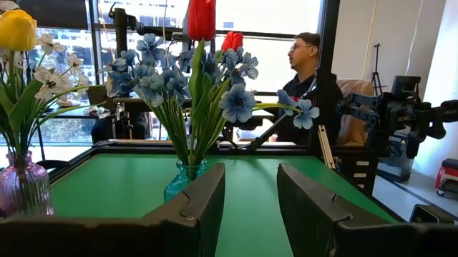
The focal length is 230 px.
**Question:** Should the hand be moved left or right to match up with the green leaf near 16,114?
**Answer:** left

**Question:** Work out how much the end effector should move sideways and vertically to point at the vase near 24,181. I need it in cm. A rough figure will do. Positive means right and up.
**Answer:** -31, -13

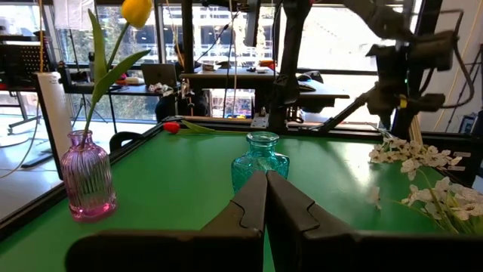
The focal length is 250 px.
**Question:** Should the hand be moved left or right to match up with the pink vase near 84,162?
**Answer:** left

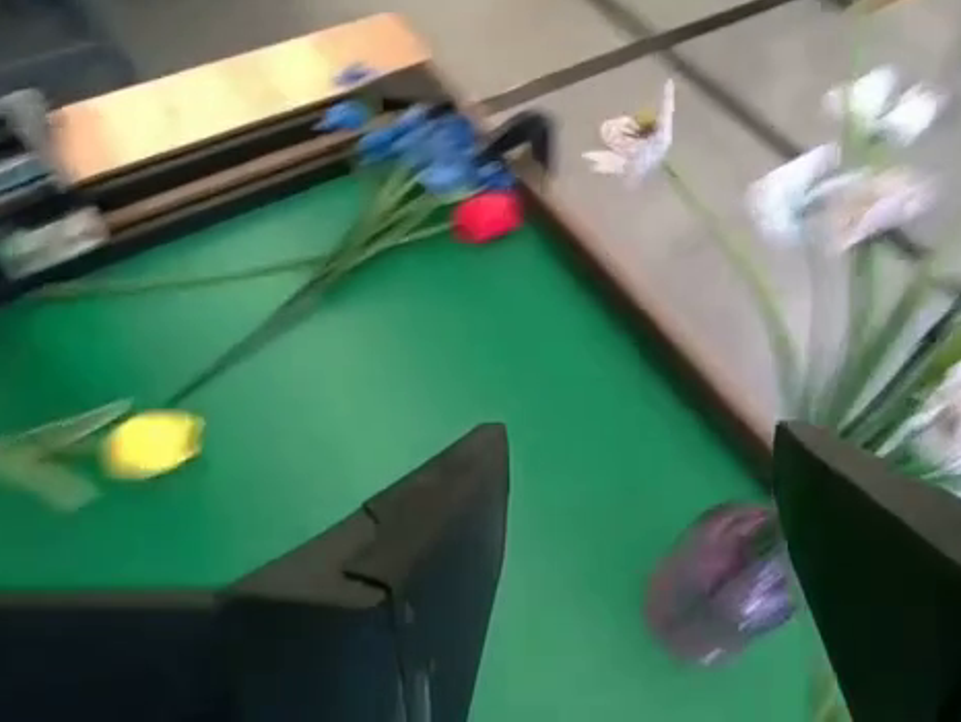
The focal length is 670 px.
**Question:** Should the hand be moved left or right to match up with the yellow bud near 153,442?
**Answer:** left

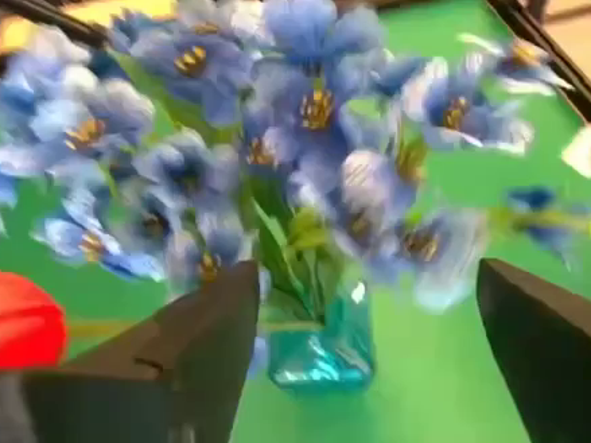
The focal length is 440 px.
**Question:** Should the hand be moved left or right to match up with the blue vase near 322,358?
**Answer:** left

